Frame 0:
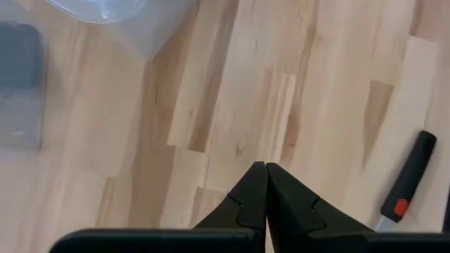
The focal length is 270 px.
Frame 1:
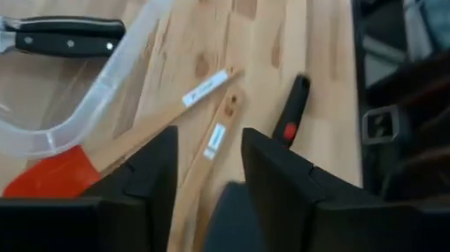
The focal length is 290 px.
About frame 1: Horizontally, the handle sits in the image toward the left.
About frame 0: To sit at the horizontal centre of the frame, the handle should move left.
